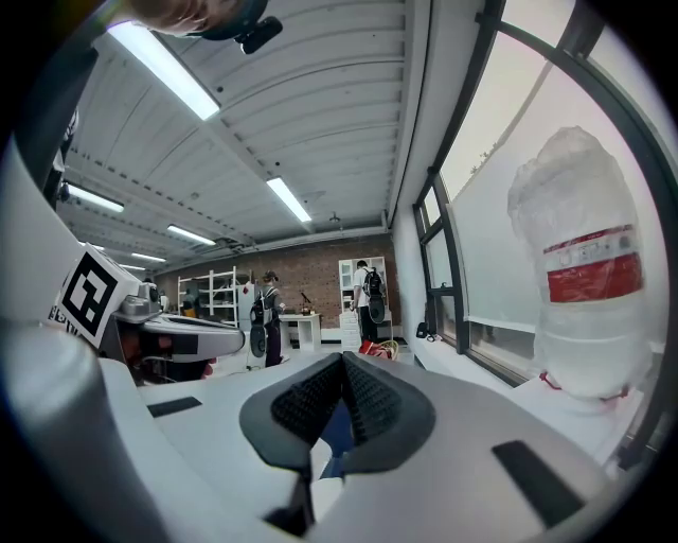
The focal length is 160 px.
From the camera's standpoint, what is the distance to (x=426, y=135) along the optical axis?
4.101ft

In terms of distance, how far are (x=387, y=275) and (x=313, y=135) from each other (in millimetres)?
2974

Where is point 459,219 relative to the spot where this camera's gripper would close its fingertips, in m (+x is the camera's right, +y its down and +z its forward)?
(1.243, -0.629, 1.346)

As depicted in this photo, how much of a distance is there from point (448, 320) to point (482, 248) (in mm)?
1289

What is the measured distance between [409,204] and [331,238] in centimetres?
187.6

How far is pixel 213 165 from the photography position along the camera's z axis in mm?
1558

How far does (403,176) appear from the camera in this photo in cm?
205.0

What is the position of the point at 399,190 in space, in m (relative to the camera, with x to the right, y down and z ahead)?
(0.924, -1.358, 2.392)

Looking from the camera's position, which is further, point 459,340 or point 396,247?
point 396,247

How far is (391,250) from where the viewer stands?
143.66 inches

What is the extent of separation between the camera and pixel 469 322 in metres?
1.406

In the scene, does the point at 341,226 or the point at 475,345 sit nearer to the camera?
the point at 475,345

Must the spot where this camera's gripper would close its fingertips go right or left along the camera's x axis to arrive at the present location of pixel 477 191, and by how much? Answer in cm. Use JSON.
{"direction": "right", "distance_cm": 117.2}

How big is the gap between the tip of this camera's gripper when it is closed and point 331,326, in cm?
372.6

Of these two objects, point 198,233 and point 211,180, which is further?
point 198,233

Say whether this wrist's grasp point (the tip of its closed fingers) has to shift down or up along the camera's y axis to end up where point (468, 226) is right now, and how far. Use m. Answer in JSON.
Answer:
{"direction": "up", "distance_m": 0.507}

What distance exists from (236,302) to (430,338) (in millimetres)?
4122

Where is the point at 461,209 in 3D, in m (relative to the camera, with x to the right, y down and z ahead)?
(1.216, -0.655, 1.376)

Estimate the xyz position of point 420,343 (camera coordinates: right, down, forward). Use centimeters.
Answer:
(109.4, 101.2, 206.8)

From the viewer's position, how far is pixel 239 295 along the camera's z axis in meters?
3.451

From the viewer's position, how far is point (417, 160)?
1.632 meters

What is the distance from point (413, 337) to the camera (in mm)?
2434

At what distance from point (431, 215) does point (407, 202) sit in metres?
0.551

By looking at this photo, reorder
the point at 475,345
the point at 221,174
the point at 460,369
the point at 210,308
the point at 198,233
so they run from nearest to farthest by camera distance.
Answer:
the point at 460,369, the point at 475,345, the point at 221,174, the point at 198,233, the point at 210,308

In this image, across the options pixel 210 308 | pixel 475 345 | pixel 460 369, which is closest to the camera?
pixel 460 369

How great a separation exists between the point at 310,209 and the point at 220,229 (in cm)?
224.7

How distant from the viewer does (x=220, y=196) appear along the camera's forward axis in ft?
7.273
